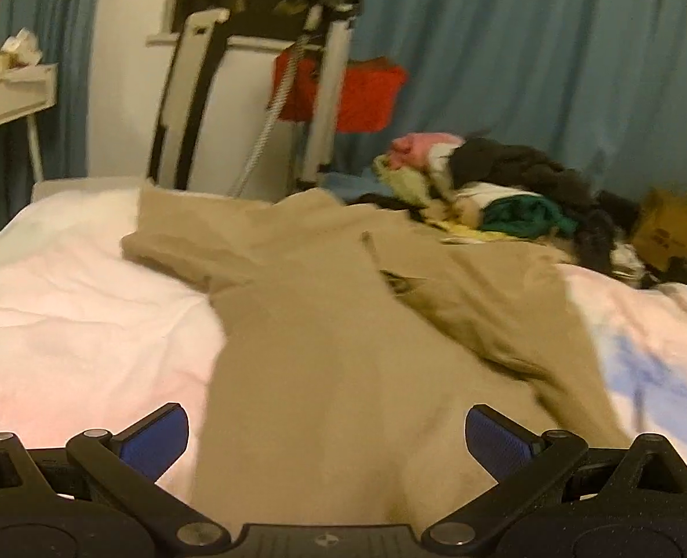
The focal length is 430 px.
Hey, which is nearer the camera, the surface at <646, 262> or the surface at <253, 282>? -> The surface at <253, 282>
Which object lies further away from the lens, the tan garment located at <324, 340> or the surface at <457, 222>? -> The surface at <457, 222>
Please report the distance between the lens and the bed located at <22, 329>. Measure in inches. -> 9.9 inches
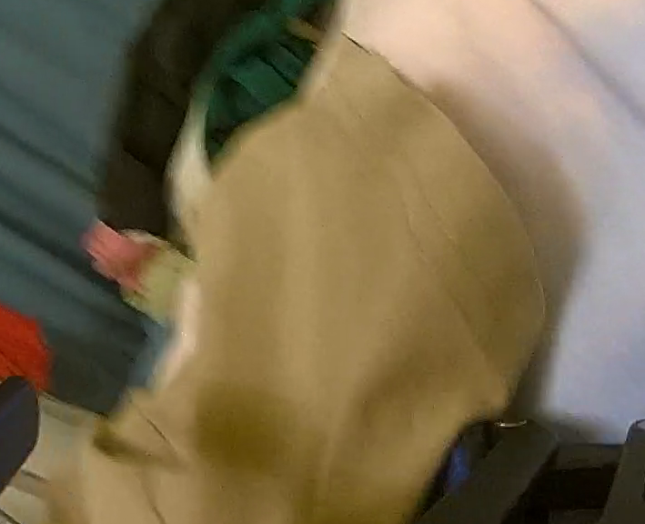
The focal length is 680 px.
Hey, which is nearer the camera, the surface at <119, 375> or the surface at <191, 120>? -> The surface at <191, 120>
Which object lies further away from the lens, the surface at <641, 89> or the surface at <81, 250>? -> The surface at <81, 250>
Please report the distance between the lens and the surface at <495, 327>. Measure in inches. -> 4.3 inches
